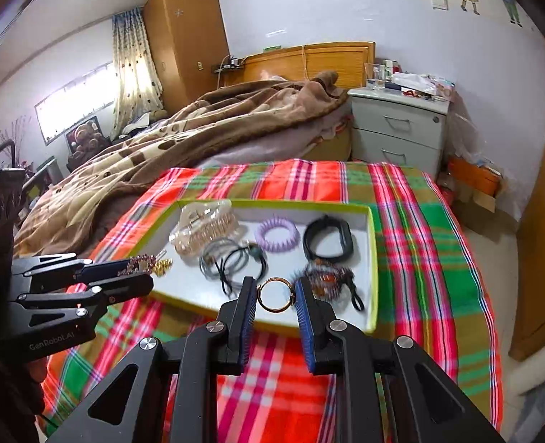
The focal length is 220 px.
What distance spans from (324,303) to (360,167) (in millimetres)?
329

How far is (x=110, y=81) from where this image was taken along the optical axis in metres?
1.59

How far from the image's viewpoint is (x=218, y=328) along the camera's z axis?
0.245ft

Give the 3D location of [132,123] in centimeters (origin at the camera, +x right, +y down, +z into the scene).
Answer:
(-154.2, -108.8, 190.8)

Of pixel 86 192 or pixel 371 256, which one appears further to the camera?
pixel 86 192

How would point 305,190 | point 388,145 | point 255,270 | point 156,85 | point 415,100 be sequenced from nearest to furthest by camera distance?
1. point 255,270
2. point 305,190
3. point 415,100
4. point 388,145
5. point 156,85

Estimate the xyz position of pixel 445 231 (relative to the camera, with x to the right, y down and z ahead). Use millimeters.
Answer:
(223, 11, 221)

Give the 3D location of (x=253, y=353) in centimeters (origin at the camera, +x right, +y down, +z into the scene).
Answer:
(-1.6, 11.2, 16.4)

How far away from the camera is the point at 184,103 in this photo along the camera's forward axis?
174.6 centimetres

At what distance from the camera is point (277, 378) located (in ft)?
0.47

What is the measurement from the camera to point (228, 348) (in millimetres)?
69

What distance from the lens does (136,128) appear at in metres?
1.87

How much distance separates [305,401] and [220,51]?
2382 millimetres

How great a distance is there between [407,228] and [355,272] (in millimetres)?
101

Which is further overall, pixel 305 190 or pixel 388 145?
pixel 388 145

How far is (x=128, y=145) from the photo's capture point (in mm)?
1178

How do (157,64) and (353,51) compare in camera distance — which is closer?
(353,51)

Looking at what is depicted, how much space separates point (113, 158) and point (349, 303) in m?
1.22

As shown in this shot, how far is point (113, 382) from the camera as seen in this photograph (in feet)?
0.14

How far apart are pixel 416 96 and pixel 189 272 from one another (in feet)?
3.03

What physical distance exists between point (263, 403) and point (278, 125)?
67.9cm

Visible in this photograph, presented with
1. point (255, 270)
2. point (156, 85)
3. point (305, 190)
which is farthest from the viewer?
point (156, 85)

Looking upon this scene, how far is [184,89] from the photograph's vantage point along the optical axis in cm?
163.0
